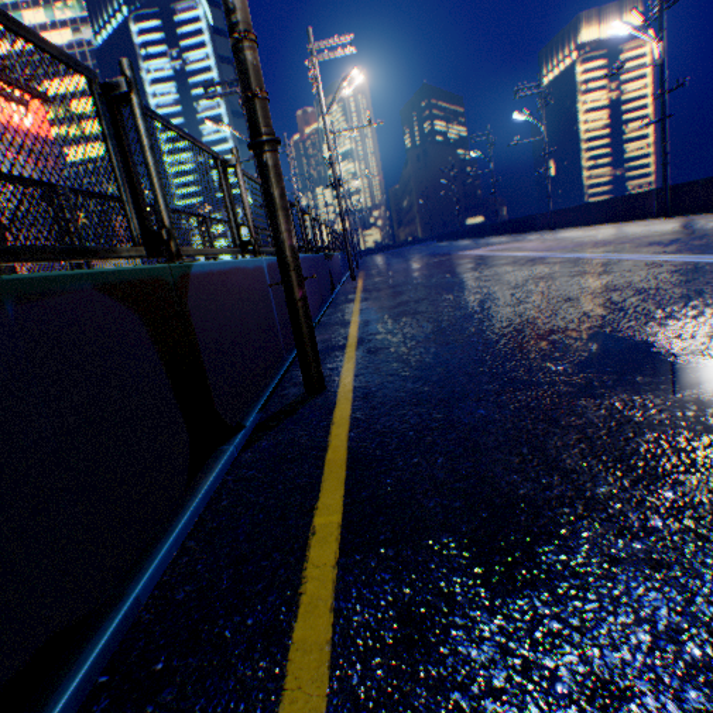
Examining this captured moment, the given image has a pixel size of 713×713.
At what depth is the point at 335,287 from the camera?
53.1 feet

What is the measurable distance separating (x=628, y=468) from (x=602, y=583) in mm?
818

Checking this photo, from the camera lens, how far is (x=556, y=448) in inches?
97.4

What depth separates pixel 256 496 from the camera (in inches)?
97.8

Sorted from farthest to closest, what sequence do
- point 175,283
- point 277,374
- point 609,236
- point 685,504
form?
point 609,236
point 277,374
point 175,283
point 685,504

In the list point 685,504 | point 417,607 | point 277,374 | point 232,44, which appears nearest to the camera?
point 417,607

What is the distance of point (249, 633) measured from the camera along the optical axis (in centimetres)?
154

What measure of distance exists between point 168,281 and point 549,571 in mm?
2509

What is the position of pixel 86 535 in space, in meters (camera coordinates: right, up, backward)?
(-1.05, -0.70, -1.68)

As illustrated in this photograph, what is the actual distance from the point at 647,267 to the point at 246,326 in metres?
7.14

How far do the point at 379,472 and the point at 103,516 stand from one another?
138 centimetres

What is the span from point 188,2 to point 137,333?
98887mm

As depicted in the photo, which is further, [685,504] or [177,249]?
[177,249]

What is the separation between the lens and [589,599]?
1.49 metres

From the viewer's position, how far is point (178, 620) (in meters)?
1.65

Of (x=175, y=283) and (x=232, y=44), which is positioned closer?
(x=175, y=283)

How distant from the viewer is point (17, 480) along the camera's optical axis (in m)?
1.40

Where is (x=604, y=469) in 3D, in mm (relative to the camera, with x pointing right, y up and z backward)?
(1155, -531, -2205)

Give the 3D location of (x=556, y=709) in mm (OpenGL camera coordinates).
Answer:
(500, -890, -1169)

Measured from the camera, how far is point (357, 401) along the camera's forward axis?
3.78m

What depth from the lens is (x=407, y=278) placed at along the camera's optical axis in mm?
15468

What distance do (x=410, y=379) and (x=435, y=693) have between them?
9.86ft
